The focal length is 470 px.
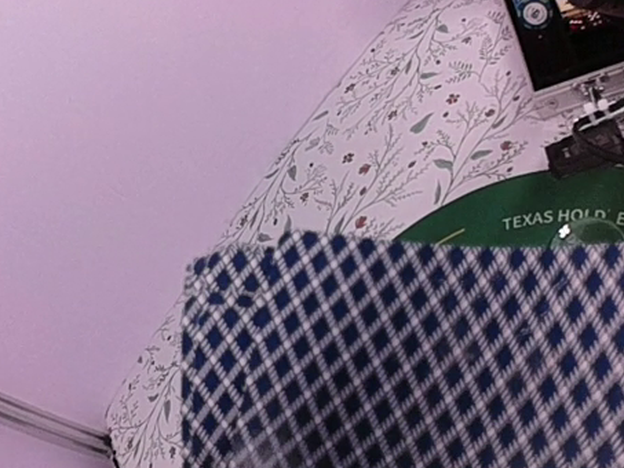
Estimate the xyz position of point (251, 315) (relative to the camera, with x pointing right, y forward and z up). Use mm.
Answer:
(-9, 65, -11)

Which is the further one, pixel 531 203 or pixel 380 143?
pixel 380 143

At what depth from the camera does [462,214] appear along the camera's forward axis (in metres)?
0.396

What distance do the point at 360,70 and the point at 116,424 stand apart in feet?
2.031

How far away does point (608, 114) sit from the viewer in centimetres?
23.3

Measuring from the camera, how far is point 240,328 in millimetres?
64

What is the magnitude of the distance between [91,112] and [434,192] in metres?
0.407

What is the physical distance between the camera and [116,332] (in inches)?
24.26

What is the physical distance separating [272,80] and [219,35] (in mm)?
99

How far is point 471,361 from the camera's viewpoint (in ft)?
0.167

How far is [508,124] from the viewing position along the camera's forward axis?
41.5 centimetres

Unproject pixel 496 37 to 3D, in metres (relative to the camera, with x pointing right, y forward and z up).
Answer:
(0.214, 0.493, 0.234)

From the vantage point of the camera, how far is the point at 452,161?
43.9 centimetres

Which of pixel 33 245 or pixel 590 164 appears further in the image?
pixel 33 245

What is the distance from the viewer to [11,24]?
16.93 inches

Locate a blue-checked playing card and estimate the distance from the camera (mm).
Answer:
(453,401), 51 mm

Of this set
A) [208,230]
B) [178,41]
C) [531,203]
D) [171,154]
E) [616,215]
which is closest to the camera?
[616,215]
